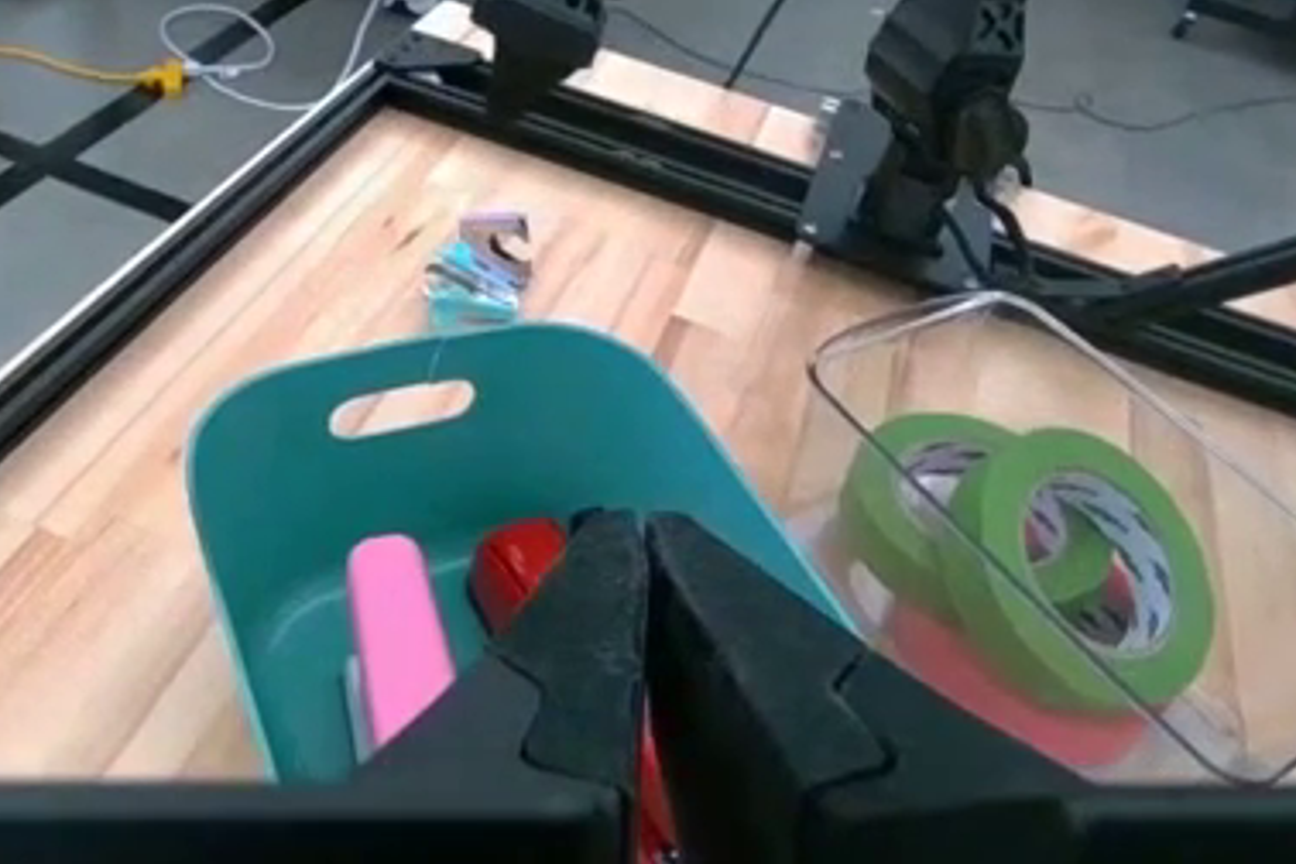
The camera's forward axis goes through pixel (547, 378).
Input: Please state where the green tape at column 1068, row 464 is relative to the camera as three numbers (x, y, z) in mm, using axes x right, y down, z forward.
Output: (229, 38, 486)
